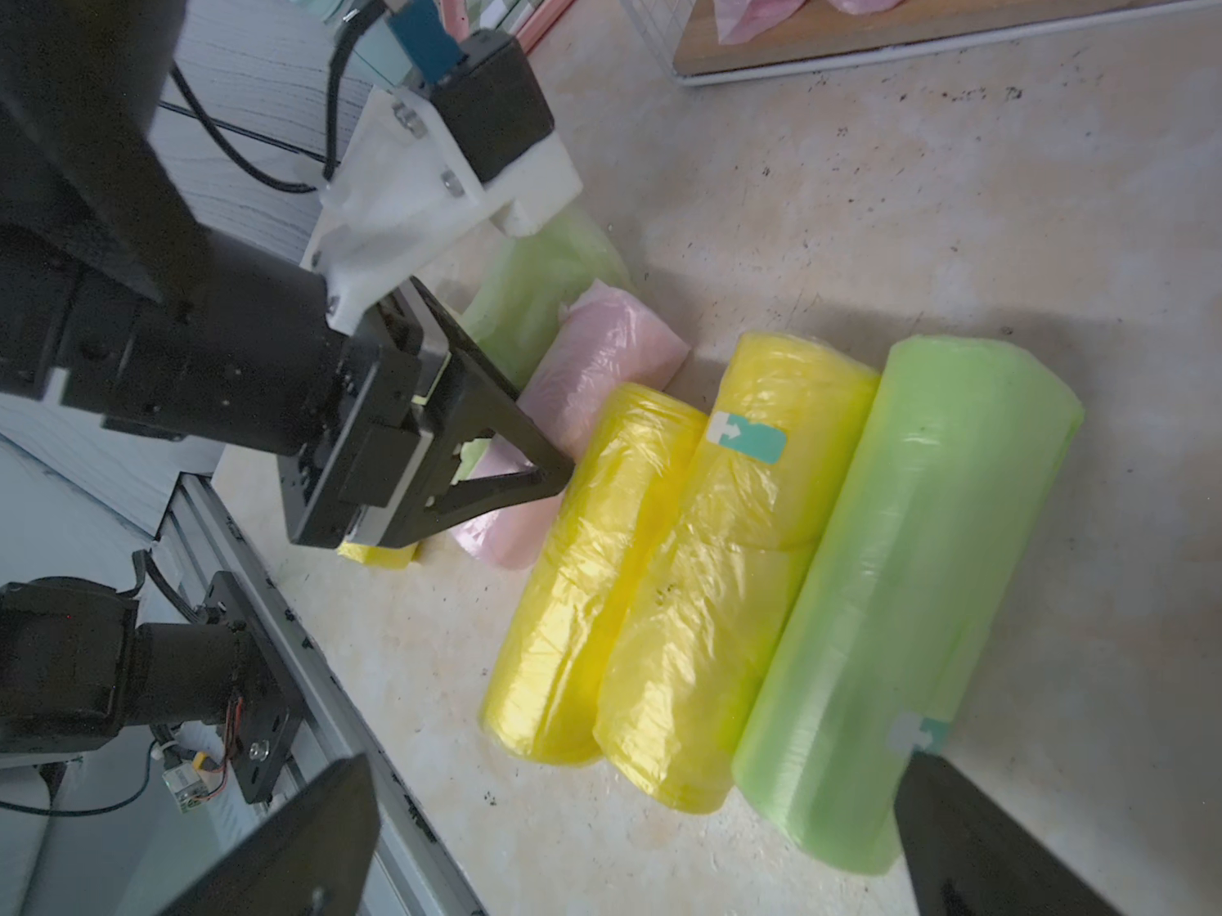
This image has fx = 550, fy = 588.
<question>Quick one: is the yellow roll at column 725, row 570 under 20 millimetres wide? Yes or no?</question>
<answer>No</answer>
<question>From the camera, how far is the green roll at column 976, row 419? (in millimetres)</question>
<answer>132 millimetres</answer>
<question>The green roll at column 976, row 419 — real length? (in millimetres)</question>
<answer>123 millimetres</answer>
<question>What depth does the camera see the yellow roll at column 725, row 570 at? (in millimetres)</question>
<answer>161 millimetres</answer>
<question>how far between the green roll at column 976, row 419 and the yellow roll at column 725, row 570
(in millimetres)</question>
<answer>74 millimetres</answer>
